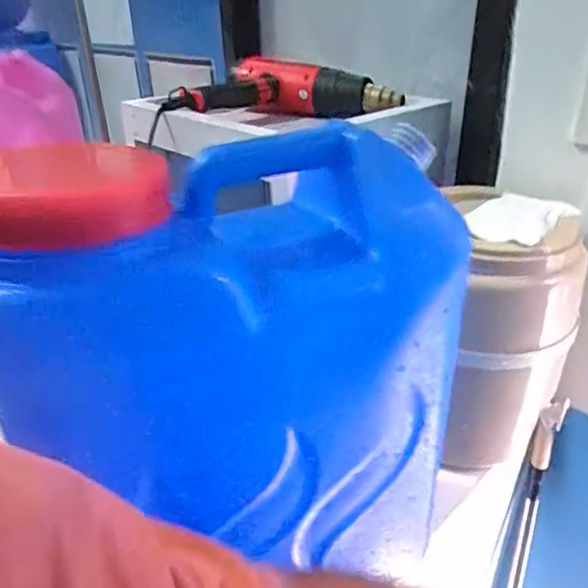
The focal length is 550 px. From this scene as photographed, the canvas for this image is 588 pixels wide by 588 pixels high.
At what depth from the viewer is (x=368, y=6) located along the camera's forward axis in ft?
2.619

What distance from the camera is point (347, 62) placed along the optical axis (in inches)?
35.46

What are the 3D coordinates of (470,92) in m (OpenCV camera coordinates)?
(0.231, -0.264, 0.724)

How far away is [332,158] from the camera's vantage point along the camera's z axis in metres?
0.374

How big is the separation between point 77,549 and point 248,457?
164mm

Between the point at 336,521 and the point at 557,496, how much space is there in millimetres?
492

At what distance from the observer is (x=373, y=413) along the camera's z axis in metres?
0.382

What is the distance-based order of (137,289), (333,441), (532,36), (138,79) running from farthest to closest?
(138,79) → (532,36) → (333,441) → (137,289)

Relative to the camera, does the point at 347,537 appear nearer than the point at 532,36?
Yes

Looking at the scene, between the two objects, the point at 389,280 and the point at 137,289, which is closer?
the point at 137,289

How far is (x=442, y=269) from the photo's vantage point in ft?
1.223

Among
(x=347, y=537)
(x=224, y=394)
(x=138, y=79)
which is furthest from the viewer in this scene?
(x=138, y=79)

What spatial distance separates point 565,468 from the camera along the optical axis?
0.747 m

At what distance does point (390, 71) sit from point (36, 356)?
32.09 inches

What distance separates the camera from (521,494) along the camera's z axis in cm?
79.4

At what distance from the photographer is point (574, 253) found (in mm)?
553

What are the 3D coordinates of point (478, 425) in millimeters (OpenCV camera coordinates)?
(207, 147, 620)

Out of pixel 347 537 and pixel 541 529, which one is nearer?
pixel 347 537

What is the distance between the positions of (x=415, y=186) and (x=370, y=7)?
0.548 m

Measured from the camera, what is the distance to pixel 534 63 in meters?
0.619

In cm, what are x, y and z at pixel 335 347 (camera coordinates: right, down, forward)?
(2.7, 3.6, 36.9)

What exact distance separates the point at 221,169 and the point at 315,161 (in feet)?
0.213

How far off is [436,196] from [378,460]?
7.64 inches
